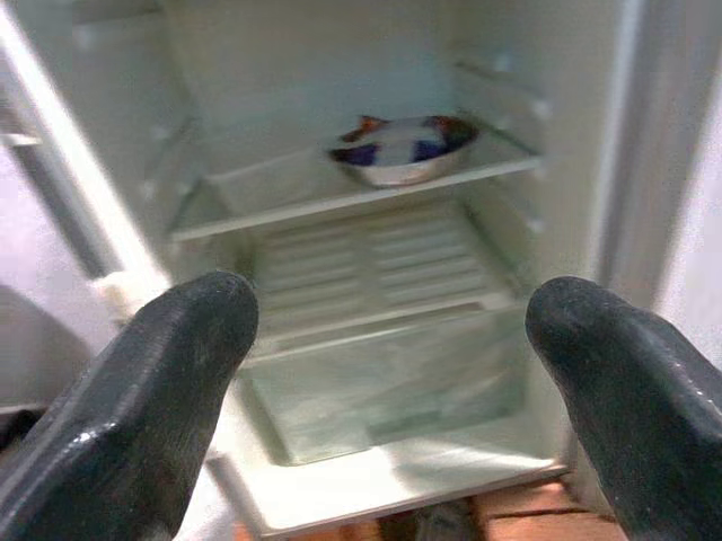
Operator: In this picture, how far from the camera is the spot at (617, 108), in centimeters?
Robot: 35.9 cm
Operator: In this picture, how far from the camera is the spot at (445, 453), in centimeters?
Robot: 67.3 cm
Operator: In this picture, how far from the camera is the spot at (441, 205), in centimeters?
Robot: 74.9 cm
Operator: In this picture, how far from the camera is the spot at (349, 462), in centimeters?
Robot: 68.2 cm
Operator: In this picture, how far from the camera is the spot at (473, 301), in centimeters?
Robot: 56.1 cm
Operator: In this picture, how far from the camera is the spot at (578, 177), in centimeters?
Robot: 42.7 cm
